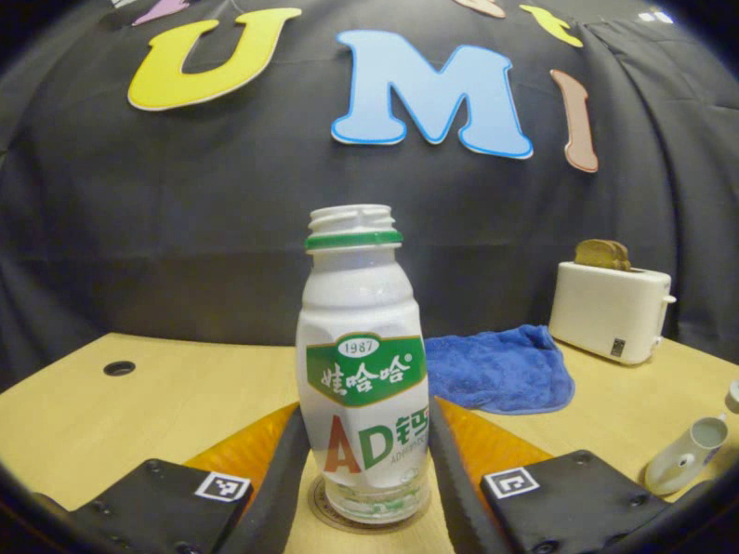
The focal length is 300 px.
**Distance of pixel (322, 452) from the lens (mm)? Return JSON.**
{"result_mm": 106}

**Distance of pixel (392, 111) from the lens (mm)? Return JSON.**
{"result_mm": 377}

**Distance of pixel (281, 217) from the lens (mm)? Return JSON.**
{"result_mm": 393}

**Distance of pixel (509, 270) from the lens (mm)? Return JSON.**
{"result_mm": 469}

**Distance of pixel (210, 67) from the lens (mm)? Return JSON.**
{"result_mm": 305}

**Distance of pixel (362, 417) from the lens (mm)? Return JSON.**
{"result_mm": 95}

